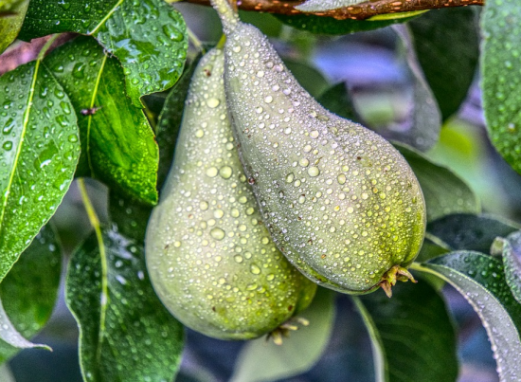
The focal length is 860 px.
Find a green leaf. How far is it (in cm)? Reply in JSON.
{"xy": [108, 122], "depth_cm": 28.7}
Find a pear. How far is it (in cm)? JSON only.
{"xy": [216, 228], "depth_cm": 28.1}
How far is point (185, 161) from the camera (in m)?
0.292
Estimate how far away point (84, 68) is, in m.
0.290
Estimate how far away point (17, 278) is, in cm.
33.6
